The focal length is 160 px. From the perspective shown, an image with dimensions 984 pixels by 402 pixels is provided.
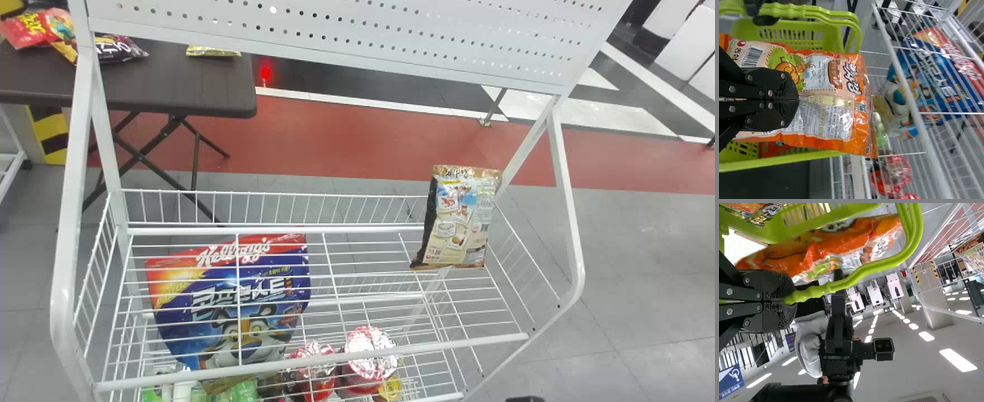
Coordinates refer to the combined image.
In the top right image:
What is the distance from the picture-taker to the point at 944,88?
1.289 feet

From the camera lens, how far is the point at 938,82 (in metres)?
0.406

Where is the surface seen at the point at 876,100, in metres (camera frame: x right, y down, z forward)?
(0.082, 0.006, 0.581)

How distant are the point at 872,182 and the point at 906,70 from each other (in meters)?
0.434

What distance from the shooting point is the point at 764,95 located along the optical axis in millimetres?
125

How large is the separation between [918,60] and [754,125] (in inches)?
17.27

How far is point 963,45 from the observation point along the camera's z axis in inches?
17.51

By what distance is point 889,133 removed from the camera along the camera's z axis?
52.4cm

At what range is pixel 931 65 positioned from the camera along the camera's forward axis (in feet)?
1.399

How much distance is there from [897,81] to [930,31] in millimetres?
167

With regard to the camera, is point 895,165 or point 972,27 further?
point 972,27

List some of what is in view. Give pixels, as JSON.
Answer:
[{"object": "green basket", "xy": [793, 158]}, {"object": "orange bag", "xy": [822, 70]}]

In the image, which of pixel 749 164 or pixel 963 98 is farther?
pixel 963 98

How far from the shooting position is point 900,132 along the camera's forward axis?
508 millimetres

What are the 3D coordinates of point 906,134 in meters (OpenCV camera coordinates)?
(0.164, 0.112, 0.504)

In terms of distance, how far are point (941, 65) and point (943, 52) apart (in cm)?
4.3

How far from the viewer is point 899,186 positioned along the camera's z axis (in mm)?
528

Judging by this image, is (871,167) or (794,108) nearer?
(794,108)
